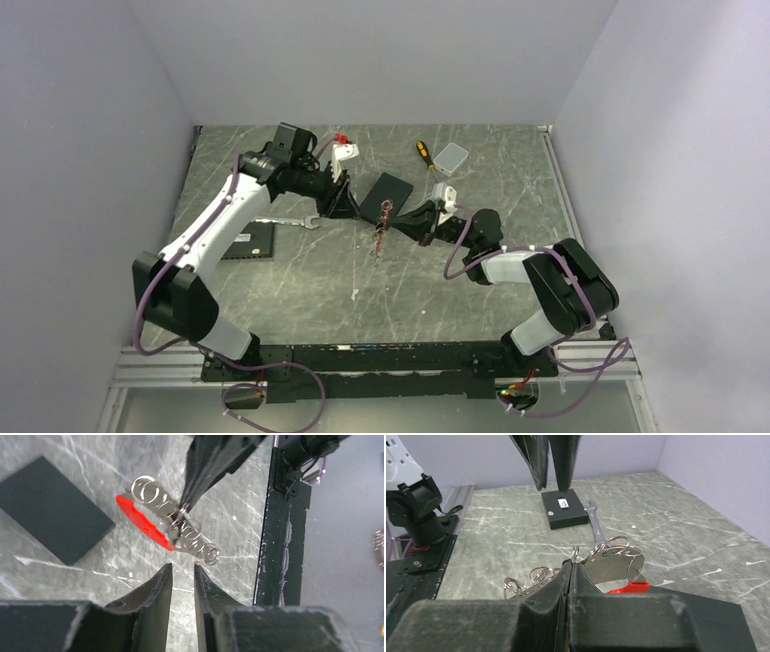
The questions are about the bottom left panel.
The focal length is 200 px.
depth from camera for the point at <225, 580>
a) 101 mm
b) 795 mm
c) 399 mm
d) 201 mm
c) 399 mm
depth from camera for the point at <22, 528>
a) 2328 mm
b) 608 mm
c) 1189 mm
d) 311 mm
d) 311 mm
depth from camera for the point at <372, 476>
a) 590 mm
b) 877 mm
a) 590 mm
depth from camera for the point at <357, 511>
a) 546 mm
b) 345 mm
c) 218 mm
a) 546 mm
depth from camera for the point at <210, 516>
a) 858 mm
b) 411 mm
b) 411 mm
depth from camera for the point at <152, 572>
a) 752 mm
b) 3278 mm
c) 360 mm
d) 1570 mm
c) 360 mm
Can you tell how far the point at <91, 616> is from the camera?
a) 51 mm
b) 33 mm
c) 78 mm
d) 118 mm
b) 33 mm
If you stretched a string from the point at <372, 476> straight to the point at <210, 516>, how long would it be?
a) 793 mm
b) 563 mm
b) 563 mm
